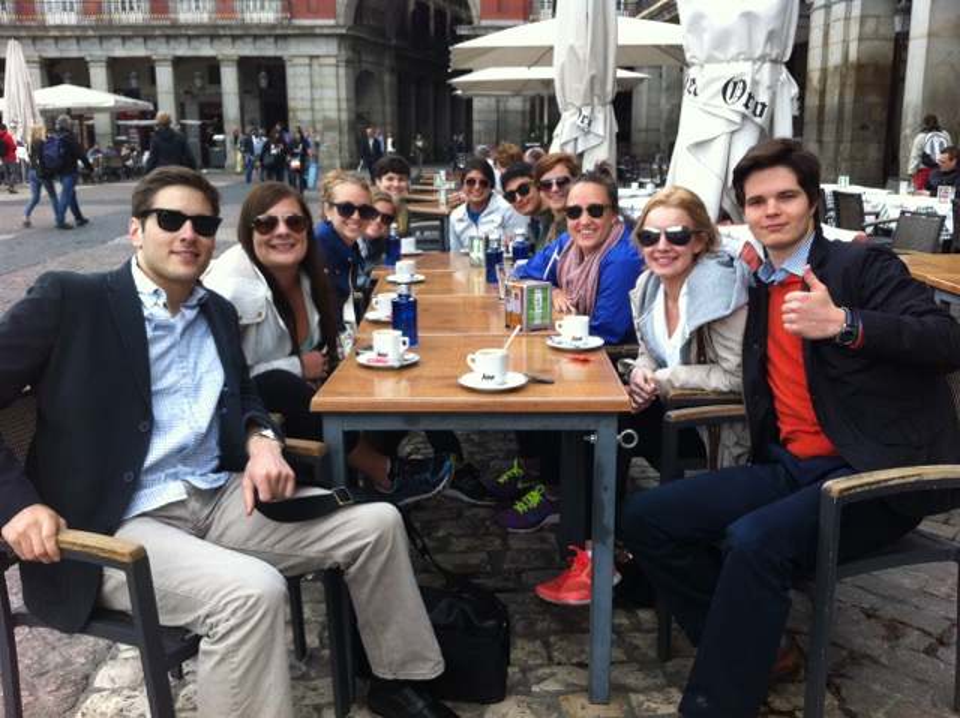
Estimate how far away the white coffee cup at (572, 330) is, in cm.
321.3
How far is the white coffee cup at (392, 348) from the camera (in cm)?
292.2
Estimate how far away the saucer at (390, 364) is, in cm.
292.0
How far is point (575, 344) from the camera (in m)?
3.18
